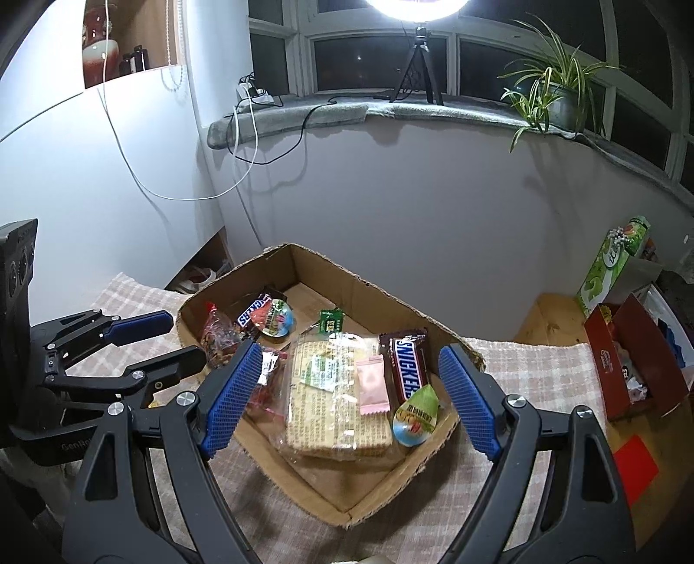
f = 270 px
If objects were handed over in order from the top of the image to the bottom, which of the grey padded sill at (304,115) or the biscuit pack at (334,404) would be handed over last?
a: the grey padded sill
b: the biscuit pack
b
Suppose a toy car drives from the pink-and-cream checked cloth at (534,369) straight to the photo's left side. Does it have to cross the middle of the photo?
a: yes
b: no
a
